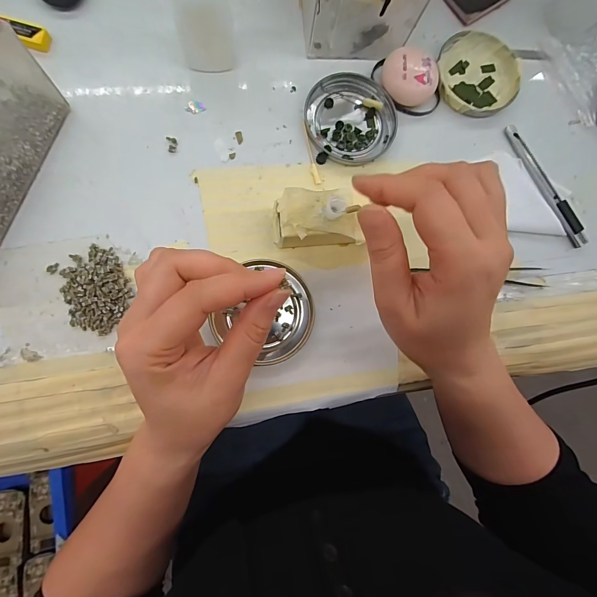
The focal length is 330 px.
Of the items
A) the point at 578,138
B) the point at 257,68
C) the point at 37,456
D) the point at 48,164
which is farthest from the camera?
the point at 578,138

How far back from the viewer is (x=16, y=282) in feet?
0.80

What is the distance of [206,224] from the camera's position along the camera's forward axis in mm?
266

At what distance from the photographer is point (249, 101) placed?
0.922ft

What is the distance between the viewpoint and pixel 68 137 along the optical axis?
0.854ft

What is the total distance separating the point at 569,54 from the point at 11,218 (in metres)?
0.51

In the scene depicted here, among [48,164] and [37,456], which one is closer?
[37,456]

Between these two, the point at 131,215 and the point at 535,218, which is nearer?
the point at 131,215

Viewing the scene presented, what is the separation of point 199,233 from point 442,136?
234 millimetres

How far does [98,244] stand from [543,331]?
0.37 meters

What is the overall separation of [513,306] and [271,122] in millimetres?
261

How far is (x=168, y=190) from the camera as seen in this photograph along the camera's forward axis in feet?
0.87

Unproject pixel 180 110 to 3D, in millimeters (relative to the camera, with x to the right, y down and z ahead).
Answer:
(-97, -155, 273)

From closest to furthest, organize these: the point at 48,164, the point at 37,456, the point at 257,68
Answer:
the point at 37,456 < the point at 48,164 < the point at 257,68

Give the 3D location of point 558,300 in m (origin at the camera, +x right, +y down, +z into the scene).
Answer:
(0.233, 0.002, 0.296)

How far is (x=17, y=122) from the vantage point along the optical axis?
245mm

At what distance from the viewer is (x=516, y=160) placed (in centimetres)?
30.0

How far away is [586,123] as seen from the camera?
0.32 m

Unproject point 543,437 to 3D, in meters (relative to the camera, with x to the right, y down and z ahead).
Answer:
(0.198, 0.113, 0.267)

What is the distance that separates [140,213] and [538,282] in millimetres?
344

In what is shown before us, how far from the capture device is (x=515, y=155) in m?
0.30

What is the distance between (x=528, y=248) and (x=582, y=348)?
0.10 meters
